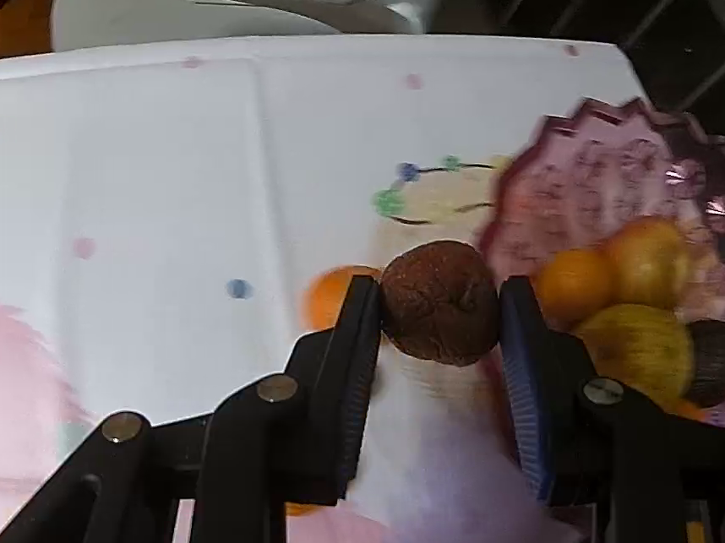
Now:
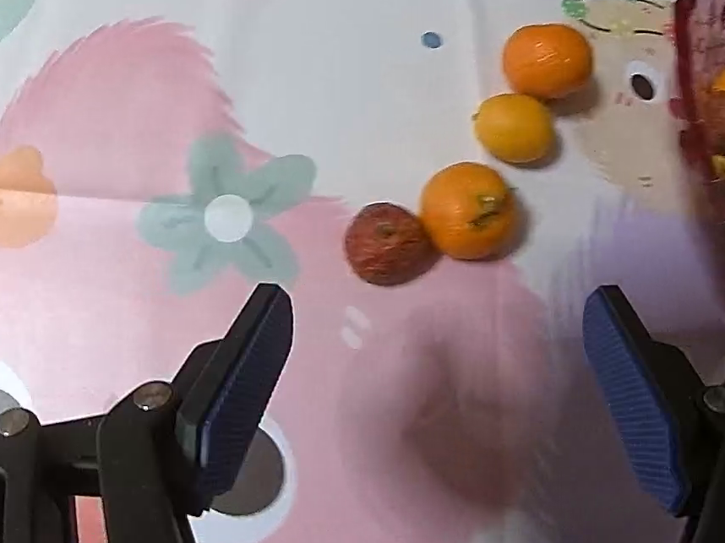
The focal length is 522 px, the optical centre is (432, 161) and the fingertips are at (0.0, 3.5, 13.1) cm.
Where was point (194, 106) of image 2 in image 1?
[46, 397]
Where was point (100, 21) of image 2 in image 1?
out of view
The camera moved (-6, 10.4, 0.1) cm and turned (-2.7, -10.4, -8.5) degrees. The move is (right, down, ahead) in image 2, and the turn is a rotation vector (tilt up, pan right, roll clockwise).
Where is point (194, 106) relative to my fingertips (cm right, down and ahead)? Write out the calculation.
Same point in image 1: (46, 397)
Lens distortion: too large to triangulate
Depth by eye ≈ 22.1 cm
Right of the camera ≈ -10.9 cm
Down from the camera ≈ -2.5 cm
From the fingertips = (right, down, depth) − fingertips = (-10.9, -2.5, 22.1) − (0.0, 3.5, 13.1) = (-10.9, -6.0, 9.0) cm
Between the fingers? no
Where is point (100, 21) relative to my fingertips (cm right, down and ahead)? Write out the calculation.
Same point in image 1: out of view, so can't triangulate
Depth by eye ≈ 22.7 cm
Right of the camera ≈ -17.5 cm
Down from the camera ≈ -7.4 cm
From the fingertips = (right, down, depth) − fingertips = (-17.5, -7.4, 22.7) − (0.0, 3.5, 13.1) = (-17.5, -10.9, 9.6) cm
Between the fingers? no
